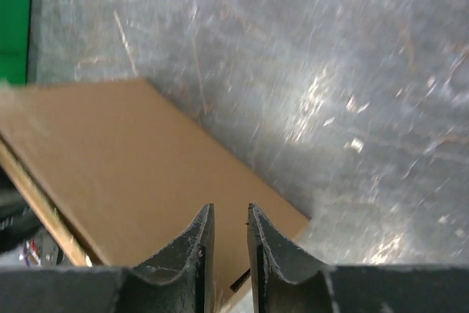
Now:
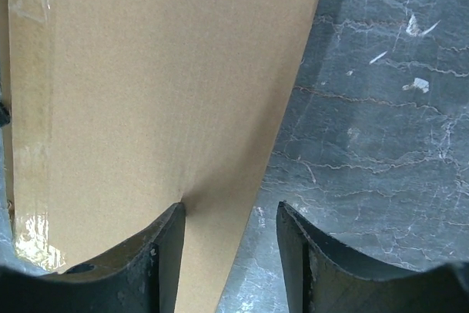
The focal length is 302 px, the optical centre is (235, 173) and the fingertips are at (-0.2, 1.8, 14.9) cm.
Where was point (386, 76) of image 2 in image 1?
[333, 135]
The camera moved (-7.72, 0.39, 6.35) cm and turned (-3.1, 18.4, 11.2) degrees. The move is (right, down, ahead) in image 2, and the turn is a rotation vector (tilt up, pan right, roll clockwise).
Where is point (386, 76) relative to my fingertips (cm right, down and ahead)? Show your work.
In image 1: (333, 135)
Lens distortion: small
Corrected for the turn = (333, 135) rotated by (3.1, -18.4, -11.2) degrees = (223, 112)
Parallax in x = 223 - 386 = -163 px
Pixels from centre = 223 - 235 = -12 px
Depth = (focal length · move right - pixels from centre · move ahead) / parallax = (302 · (-7.72) - (-12) · 6.35) / (-163) = (-2331.44 - (-76.2)) / (-163) = -2255.24 / (-163) = 13.8 cm
Right of the camera = (x - centre x) · depth / focal length = (386 - 235) · 13.8 / 302 = 6.9 cm
Down from the camera = (y - centre y) · depth / focal length = (76 - 173) · 13.8 / 302 = -4.4 cm
From the fingertips = (right, down, depth) - fingertips = (6.9, -4.4, 13.8) - (-0.2, 1.8, 14.9) = (7.1, -6.2, -1.1) cm
Is that point where the fingertips would close? no
